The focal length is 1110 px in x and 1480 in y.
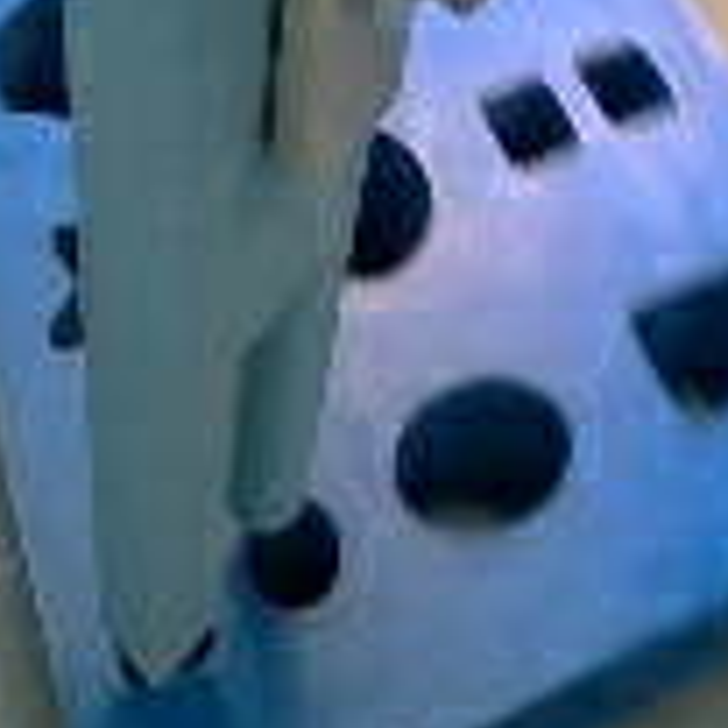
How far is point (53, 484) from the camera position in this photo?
262mm

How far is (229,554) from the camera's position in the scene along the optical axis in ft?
0.848

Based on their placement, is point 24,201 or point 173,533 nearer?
point 173,533

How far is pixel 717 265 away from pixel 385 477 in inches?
4.10

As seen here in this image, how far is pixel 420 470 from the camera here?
0.989 ft

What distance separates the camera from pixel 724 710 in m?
0.313

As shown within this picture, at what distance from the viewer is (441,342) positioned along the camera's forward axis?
11.45 inches

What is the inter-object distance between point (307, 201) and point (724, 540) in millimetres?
154

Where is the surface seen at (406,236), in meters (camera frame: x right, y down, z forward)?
(0.012, -0.029, 0.334)

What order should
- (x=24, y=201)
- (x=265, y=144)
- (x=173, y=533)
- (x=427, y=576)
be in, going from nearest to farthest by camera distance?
(x=265, y=144) → (x=173, y=533) → (x=427, y=576) → (x=24, y=201)

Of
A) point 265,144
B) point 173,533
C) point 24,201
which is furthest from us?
point 24,201

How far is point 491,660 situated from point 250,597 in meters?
0.054

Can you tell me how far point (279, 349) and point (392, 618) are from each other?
8.3 cm

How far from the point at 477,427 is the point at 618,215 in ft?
0.197

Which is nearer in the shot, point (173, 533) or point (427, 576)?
point (173, 533)

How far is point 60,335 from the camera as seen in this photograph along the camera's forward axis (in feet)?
0.932

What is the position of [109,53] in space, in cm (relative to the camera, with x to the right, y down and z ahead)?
(-2.9, -2.7, 12.3)

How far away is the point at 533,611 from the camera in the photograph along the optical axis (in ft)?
0.864

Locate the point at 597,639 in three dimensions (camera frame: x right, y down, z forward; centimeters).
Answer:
(5.1, 4.6, 26.2)

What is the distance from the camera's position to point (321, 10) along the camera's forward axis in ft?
0.390

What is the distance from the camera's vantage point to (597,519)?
27.5 centimetres

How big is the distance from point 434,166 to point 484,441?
59mm

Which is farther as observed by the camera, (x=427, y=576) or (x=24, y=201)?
(x=24, y=201)
